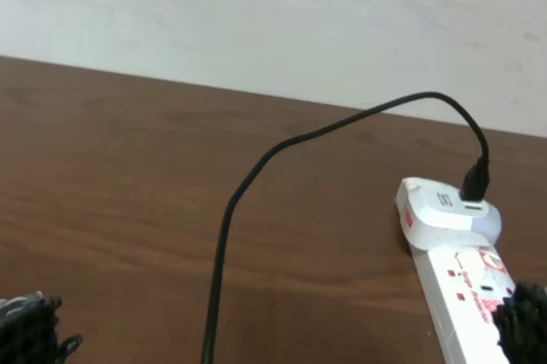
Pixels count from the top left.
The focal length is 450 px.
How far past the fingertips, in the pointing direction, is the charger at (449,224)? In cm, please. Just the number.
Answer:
20.6
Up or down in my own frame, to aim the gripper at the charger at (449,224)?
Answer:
down
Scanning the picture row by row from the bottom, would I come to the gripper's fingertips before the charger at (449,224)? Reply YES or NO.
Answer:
YES
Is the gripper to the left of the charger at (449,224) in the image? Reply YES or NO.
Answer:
YES
